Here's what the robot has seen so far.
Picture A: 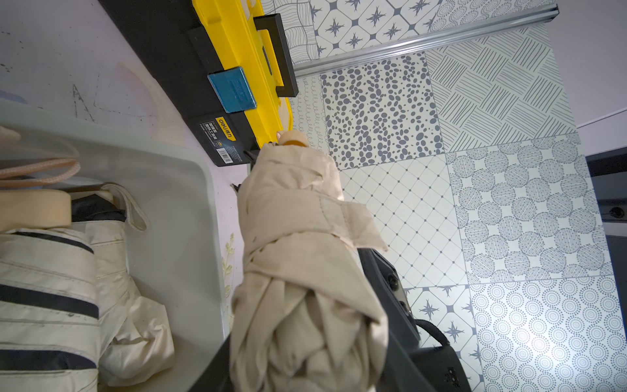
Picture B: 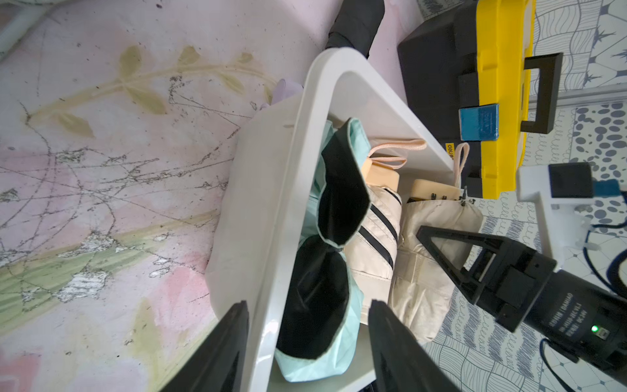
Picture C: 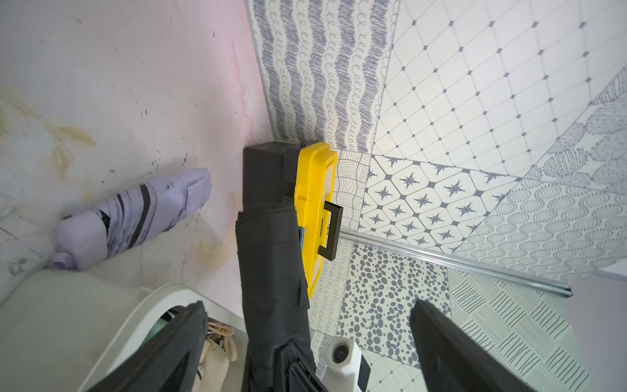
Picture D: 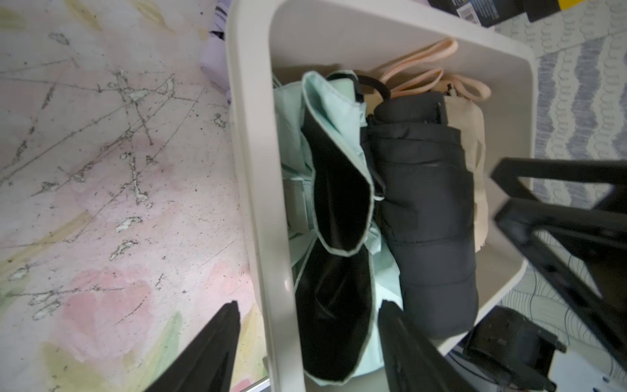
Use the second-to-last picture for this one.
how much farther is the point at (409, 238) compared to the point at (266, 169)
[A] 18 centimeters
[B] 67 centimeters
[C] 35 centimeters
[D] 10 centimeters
C
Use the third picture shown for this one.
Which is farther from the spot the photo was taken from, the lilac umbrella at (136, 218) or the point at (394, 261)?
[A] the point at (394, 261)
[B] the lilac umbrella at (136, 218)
A
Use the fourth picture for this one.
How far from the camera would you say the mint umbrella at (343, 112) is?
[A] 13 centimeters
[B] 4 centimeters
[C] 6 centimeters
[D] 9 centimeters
D
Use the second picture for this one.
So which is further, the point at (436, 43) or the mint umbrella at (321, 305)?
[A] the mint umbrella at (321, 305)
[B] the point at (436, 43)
B
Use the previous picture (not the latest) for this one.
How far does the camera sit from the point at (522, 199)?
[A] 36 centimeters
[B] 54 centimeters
B
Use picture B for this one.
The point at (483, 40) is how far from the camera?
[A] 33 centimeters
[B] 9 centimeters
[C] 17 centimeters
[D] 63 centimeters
A
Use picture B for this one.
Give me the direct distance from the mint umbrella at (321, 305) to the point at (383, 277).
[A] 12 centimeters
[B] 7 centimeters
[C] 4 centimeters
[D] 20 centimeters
A
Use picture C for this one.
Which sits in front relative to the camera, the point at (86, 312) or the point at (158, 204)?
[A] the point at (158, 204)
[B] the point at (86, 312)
B
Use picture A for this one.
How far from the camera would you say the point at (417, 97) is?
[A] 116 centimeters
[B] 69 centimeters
B
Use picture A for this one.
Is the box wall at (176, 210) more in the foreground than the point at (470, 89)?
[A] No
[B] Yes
B
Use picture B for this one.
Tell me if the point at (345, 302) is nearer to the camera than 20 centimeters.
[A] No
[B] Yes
B
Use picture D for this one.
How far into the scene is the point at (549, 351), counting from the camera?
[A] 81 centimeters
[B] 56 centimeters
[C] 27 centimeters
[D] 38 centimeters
C
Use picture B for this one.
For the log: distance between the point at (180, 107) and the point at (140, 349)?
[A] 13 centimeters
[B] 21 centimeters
B
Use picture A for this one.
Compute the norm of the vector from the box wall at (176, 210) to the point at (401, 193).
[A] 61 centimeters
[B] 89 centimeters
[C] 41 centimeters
A
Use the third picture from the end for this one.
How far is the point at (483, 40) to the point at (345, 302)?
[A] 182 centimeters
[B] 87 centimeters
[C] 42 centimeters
C
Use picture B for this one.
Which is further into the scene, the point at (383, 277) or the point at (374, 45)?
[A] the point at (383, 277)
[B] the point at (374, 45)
B
